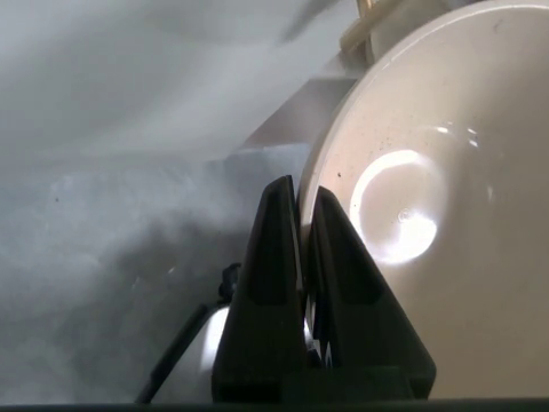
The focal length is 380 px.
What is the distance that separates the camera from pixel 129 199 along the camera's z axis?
0.68 meters

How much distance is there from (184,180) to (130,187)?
0.10 metres

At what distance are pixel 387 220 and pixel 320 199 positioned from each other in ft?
0.26

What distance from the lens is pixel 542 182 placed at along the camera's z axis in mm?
172

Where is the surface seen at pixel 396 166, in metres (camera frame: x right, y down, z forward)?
(0.057, -0.018, 0.175)

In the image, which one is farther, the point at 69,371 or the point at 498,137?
the point at 69,371

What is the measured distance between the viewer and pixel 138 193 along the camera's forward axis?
68.5cm

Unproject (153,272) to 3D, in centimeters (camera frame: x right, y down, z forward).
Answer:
(-22.2, 12.4, 69.3)

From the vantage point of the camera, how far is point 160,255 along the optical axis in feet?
2.29

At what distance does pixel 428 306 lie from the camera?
178 millimetres

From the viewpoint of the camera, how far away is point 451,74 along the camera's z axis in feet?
0.49

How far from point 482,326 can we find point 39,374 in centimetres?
69.6

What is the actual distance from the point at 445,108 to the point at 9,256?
675 millimetres

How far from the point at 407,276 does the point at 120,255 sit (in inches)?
23.50

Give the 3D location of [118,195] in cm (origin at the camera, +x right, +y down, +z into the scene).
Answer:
(-27.8, -1.9, 66.9)

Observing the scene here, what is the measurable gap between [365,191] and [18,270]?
0.64 metres

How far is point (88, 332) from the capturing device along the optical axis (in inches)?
25.48

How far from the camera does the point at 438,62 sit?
0.14 m

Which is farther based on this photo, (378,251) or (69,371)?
(69,371)

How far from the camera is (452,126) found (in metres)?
0.17

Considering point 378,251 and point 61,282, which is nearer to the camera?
point 378,251
